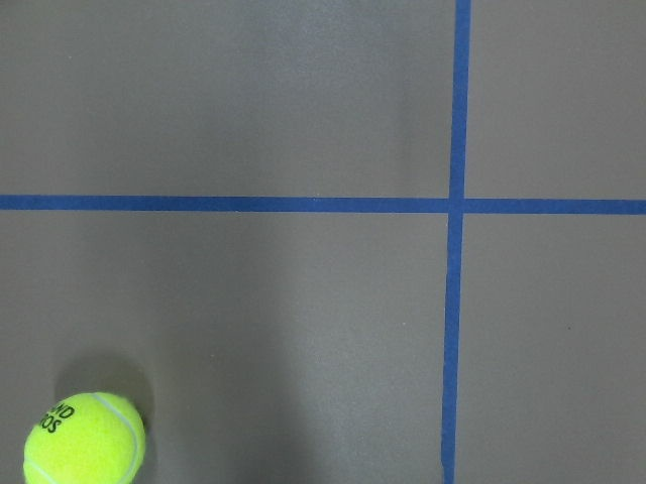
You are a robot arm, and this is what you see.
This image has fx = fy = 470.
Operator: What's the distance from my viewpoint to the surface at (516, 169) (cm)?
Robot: ~31.5cm.
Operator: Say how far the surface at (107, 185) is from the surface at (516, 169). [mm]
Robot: ~277mm.
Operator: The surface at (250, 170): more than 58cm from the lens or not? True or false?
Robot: False.
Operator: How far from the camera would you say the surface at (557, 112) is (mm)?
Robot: ~312mm.
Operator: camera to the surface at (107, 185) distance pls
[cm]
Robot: ~31.5cm.
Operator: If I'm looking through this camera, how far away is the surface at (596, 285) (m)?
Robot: ~0.322m.
